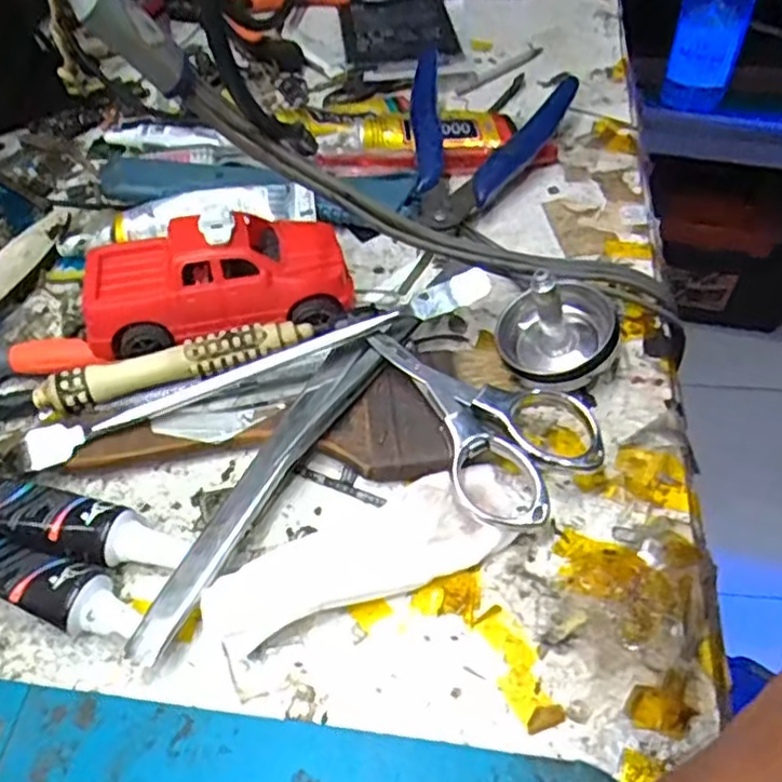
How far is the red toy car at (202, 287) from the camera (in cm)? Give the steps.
Edges: (81, 301), (344, 254)
True size ~ 9.6 cm
Size in the image = sqrt((344 - 81)**2 + (301 - 254)**2) = 267 px
Focal length ~ 710 px
Distance = focal length * true size / size in the image = 710 * 9.6 / 267 = 25.5 cm
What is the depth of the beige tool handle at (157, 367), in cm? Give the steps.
Edges: (32, 400), (314, 331)
True size ~ 10.0 cm
Size in the image = sqrt((314 - 32)**2 + (400 - 331)**2) = 290 px
Distance = focal length * true size / size in the image = 710 * 10.0 / 290 = 24.5 cm
